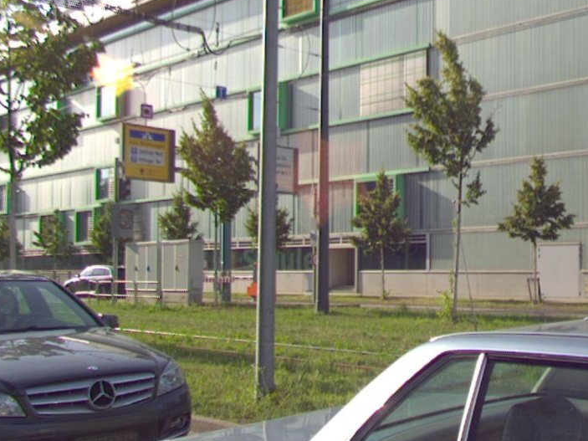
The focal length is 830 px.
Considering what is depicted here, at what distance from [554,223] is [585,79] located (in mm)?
7298

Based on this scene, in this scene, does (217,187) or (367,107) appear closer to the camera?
(217,187)

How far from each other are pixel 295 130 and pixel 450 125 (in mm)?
39866

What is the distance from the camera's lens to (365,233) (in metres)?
43.4

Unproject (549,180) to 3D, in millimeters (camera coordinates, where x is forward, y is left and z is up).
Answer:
(42473, -13415, 2059)

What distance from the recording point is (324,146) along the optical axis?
23935 millimetres

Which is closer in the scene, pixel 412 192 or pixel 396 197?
pixel 396 197

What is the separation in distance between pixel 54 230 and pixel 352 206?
32.1 meters

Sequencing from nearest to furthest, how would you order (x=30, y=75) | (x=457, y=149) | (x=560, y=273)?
(x=30, y=75)
(x=457, y=149)
(x=560, y=273)

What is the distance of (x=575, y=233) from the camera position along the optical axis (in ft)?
135

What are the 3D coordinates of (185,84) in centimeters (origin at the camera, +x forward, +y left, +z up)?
(6959, 844, 1056)

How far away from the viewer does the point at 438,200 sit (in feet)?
159

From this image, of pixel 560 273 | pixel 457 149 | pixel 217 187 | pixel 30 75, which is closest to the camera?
pixel 30 75

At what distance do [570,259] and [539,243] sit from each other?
218cm

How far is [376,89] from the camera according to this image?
5238cm

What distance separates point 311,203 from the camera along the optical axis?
56875 mm

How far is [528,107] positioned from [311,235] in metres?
18.6

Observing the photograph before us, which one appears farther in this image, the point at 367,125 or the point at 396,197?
the point at 367,125

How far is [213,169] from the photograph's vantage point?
2822 cm

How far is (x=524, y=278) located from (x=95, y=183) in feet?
154

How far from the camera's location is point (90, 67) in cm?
1377

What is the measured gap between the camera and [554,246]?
41.9 metres

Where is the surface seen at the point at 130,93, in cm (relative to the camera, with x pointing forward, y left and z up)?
(7593, 1387, 1069)
